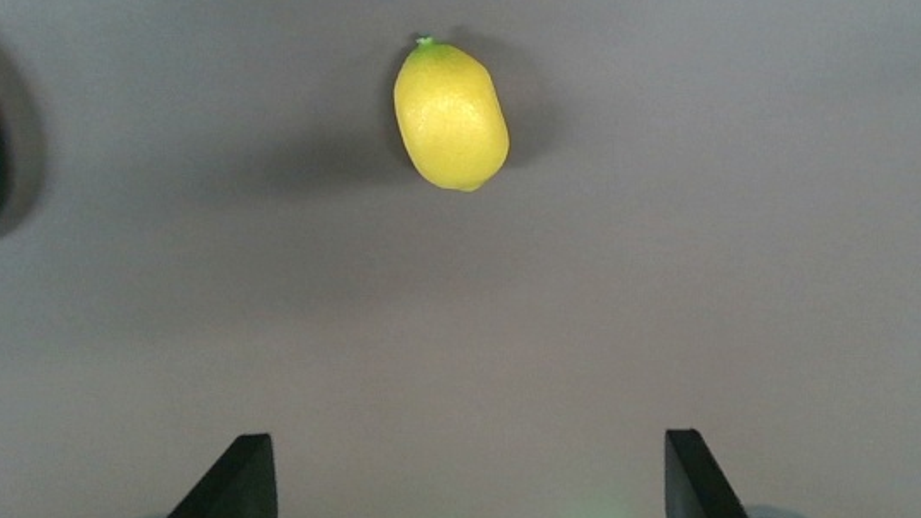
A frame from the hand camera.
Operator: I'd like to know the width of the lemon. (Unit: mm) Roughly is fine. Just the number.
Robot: 57
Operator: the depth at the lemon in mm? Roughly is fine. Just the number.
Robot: 363
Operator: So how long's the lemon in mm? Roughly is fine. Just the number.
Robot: 92
